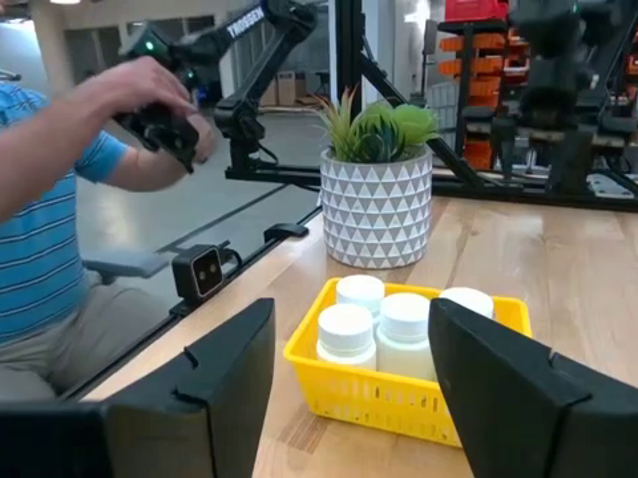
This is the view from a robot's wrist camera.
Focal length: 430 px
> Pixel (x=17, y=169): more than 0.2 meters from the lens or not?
Yes
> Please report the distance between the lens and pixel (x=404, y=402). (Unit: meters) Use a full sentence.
The distance from the camera to pixel (x=404, y=402) is 0.268 meters.
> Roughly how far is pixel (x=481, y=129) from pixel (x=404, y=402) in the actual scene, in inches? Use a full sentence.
The distance separating pixel (x=481, y=129) and pixel (x=404, y=402) is roughly 15.8 inches.
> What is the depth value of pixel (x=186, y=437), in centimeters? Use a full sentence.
Pixel (x=186, y=437) is at a depth of 5.2 centimeters.
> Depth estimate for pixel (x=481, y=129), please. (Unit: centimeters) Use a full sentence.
From the viewpoint of this photo, pixel (x=481, y=129) is 55.0 centimeters away.
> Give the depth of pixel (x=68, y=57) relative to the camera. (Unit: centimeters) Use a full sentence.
From the lens, pixel (x=68, y=57) is about 407.3 centimeters away.
